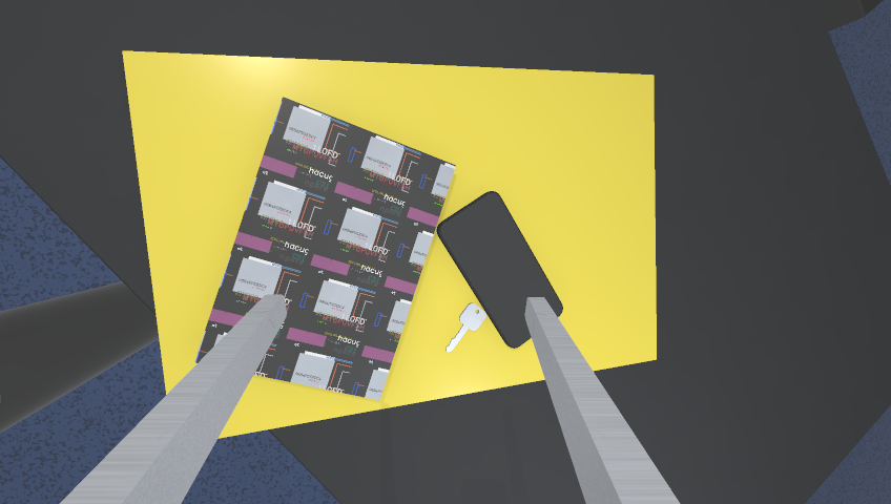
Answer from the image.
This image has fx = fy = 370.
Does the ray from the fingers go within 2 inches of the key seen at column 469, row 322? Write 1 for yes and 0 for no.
0
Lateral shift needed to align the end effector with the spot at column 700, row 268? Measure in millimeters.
right 309
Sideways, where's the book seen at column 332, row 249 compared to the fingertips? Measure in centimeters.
left 7.6
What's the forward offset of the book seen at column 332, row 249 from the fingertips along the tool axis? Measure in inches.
6.4
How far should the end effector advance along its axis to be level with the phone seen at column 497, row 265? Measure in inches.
7.6
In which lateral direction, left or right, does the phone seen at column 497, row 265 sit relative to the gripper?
right
